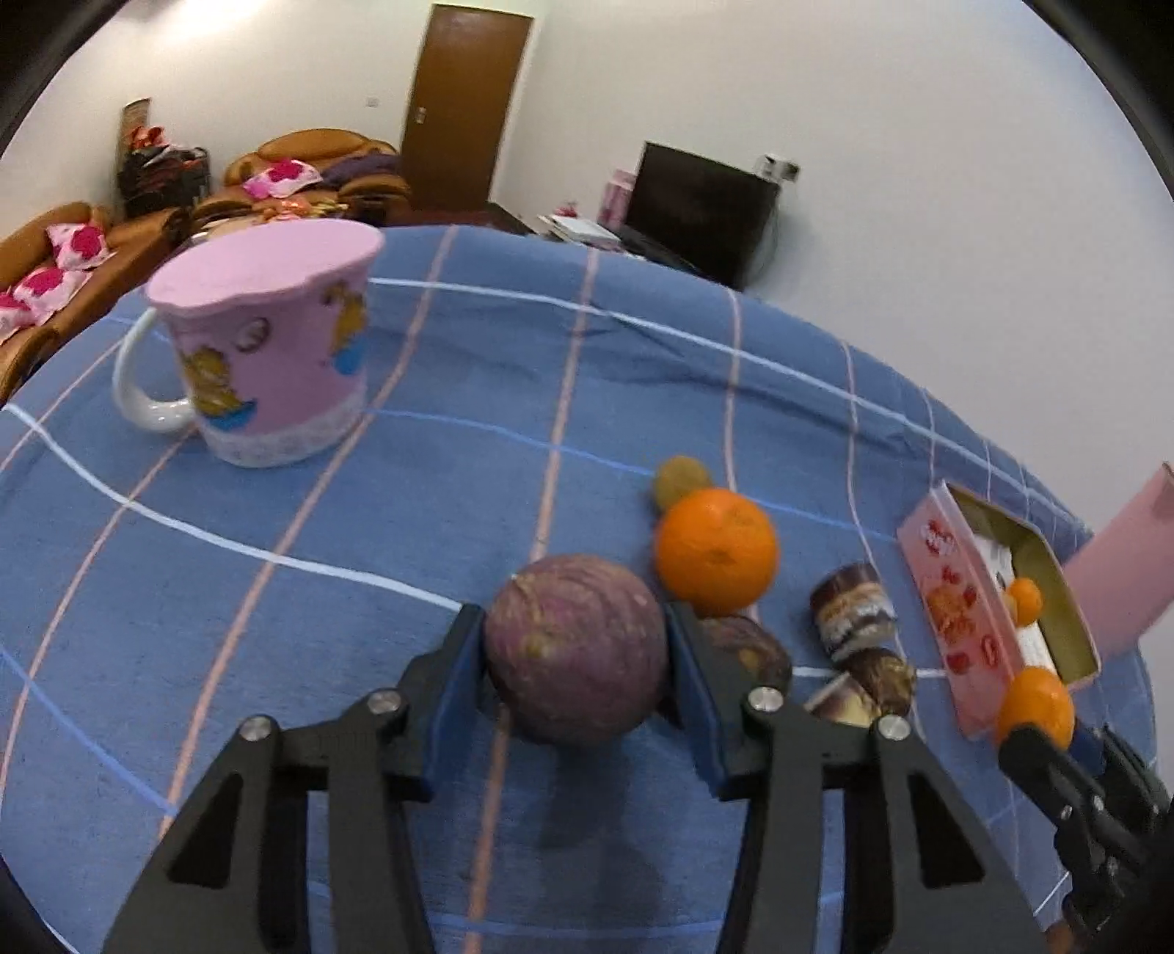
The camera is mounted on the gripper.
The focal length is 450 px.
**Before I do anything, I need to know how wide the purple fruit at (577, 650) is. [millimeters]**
41 mm

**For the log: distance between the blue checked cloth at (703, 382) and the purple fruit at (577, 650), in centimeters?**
19.0 cm

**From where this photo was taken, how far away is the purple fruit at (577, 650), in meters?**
0.089 m

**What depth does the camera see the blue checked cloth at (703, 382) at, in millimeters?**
236 mm

